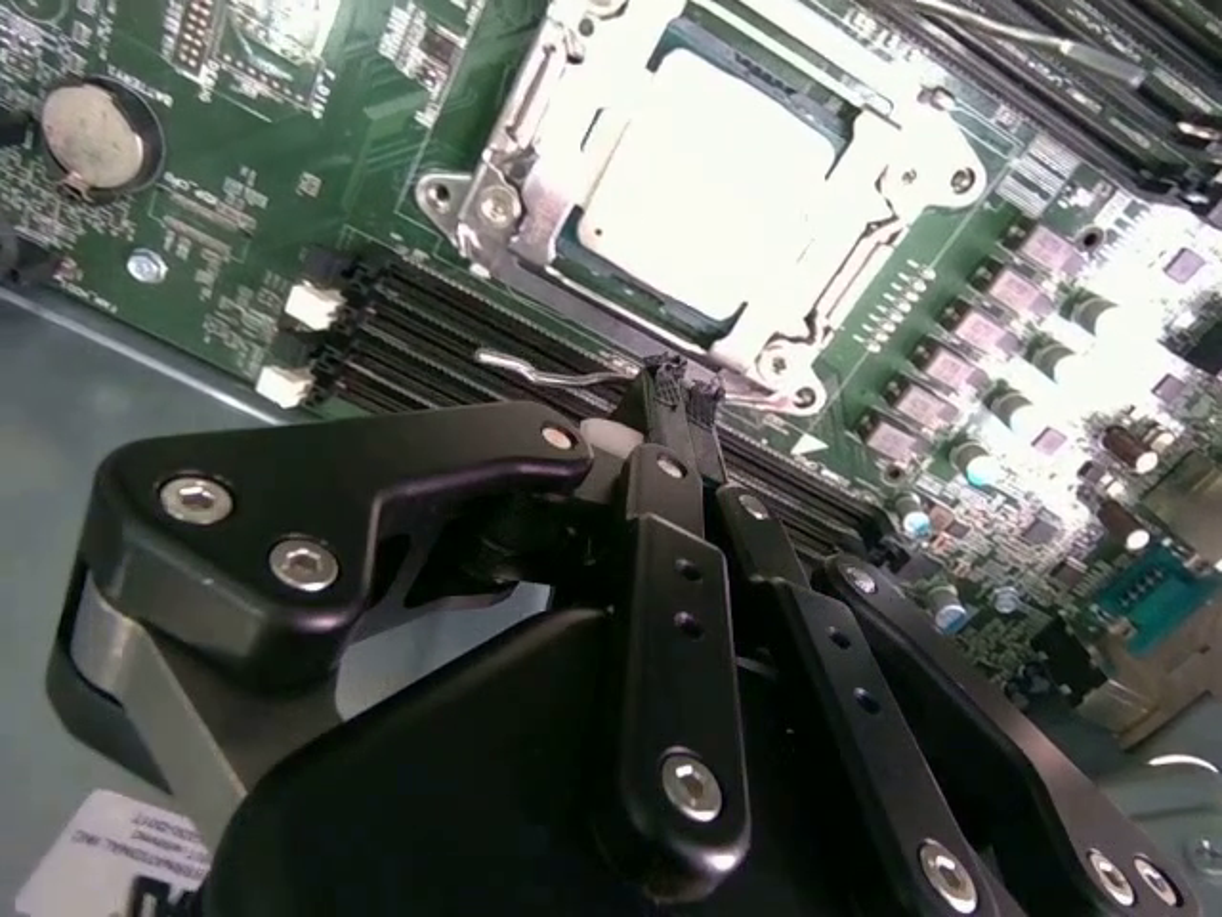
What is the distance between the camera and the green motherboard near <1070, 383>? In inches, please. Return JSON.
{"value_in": 6.6}
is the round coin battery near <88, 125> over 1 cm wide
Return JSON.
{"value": true}
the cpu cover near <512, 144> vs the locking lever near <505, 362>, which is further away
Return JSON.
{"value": "locking lever"}
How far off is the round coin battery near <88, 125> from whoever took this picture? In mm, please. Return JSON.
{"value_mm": 150}
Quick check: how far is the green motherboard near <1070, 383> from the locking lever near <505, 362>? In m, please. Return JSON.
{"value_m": 0.127}
